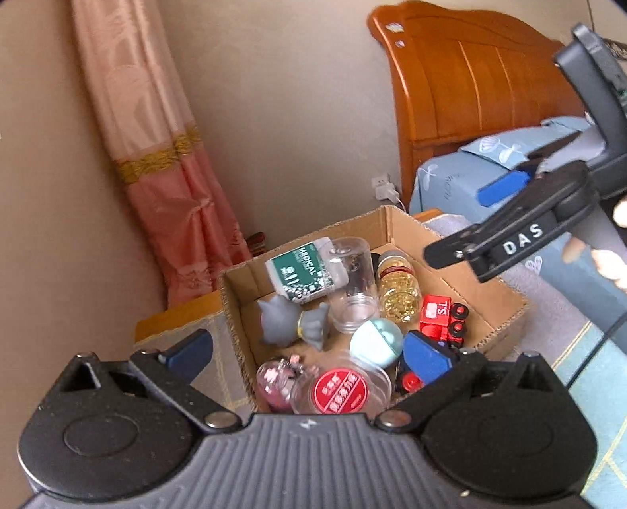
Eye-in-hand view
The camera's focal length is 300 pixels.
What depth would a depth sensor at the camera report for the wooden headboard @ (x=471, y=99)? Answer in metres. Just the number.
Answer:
0.92
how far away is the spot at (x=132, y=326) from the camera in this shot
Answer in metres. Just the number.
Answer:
0.48
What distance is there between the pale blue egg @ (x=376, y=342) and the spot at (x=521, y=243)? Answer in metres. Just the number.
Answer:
0.16
